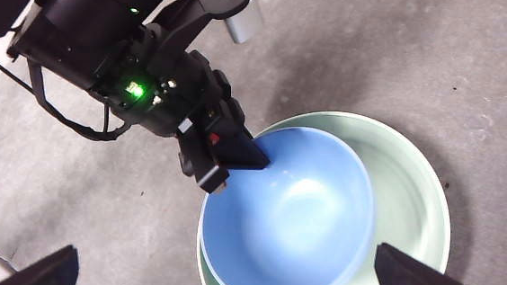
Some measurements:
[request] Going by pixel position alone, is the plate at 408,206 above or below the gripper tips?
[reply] In the image, the plate at 408,206 is above the gripper tips.
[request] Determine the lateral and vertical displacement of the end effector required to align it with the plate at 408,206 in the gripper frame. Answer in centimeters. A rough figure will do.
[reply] You'd move 14 cm to the right and 7 cm down.
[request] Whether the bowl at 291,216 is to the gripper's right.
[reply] Yes.
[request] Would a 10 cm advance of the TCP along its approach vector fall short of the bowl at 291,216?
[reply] Yes.
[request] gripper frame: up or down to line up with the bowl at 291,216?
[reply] To aim directly at the bowl at 291,216, the end effector must shift, in its own frame, down.
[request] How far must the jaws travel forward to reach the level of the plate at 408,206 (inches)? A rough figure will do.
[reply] Approximately 7 in.
